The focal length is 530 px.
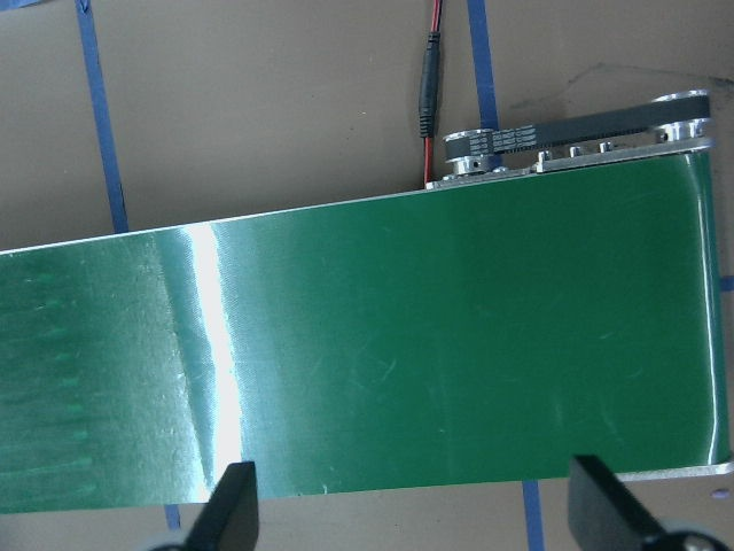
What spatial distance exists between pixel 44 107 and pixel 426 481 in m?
0.335

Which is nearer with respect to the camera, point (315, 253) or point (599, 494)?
point (599, 494)

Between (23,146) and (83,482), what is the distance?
8.70 inches

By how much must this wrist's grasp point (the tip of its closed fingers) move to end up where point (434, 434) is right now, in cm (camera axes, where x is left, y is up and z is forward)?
(-2.0, -2.4, 11.4)

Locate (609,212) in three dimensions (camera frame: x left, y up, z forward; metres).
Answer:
(-0.112, 0.028, 0.251)

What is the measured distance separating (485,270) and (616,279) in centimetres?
6.2

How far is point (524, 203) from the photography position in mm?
255

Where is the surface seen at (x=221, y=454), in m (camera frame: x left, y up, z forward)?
(0.083, -0.099, 0.289)

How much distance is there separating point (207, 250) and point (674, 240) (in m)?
0.231

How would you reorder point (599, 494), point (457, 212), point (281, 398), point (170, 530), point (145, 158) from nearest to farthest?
point (599, 494)
point (457, 212)
point (281, 398)
point (145, 158)
point (170, 530)

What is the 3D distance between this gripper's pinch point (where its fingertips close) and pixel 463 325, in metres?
0.117

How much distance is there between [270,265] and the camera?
27.6 cm

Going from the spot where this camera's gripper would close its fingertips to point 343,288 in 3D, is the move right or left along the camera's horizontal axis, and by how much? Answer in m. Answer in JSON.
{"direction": "left", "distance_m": 0.026}

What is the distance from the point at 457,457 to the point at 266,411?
0.103 metres

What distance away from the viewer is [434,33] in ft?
1.013

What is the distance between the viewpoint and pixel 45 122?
34.8 cm

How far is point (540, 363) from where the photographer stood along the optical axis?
0.263 meters

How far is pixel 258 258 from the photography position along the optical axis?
27.6 centimetres

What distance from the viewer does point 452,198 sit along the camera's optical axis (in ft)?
0.850

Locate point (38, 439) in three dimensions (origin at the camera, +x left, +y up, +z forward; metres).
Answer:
(0.191, -0.095, 0.300)

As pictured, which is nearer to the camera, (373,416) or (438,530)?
(373,416)

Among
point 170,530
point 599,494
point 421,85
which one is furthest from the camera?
point 170,530

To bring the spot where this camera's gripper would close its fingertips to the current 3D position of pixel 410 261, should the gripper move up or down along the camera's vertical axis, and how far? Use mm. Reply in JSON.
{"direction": "up", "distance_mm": 66}

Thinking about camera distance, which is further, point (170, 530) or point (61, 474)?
point (170, 530)

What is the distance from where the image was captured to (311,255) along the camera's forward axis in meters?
0.272

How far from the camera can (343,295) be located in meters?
0.273
